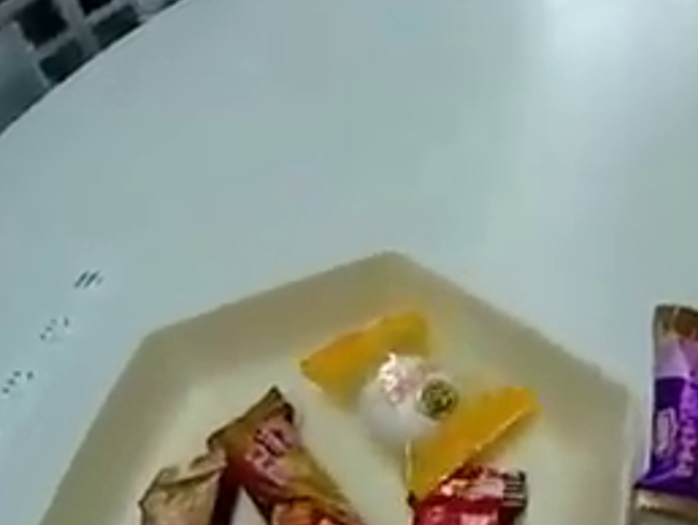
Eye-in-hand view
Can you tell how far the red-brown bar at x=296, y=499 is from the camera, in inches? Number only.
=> 6.7
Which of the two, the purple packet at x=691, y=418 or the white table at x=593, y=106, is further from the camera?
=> white table
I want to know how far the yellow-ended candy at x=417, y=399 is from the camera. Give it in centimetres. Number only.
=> 18.3
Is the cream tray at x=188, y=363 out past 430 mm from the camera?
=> No
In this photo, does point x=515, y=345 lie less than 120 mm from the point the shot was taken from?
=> No
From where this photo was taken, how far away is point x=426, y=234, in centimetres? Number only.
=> 28.4
